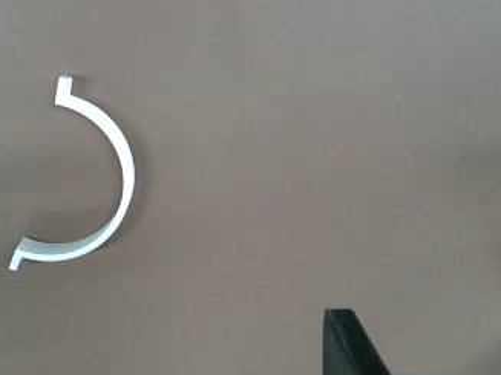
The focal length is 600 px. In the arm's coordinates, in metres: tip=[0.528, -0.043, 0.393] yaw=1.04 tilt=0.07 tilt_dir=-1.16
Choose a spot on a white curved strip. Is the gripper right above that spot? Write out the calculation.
White curved strip: at (32, 248)
Where the gripper would land: (195, 106)
Offset right in the image ≈ -0.157 m
Offset up in the image ≈ -0.134 m
Image right, in the arm's axes = (cos(yaw), sin(yaw)) = (cos(1.04), sin(1.04)) = (0.506, 0.862)
Image up, in the arm's axes = (-sin(yaw), cos(yaw)) = (-0.862, 0.506)
Move = offset right × image right + offset up × image up = -0.157 × (0.506, 0.862) + (-0.134) × (-0.862, 0.506) = (0.036, -0.203) m
New position = tip + move = (0.528, -0.043) + (0.036, -0.203) = (0.564, -0.246) m
Distance to move = √(0.036² + (-0.203)²) = 0.206 m
Lined up (within 0.02 m)? 0.206 ≥ 0.02, so no
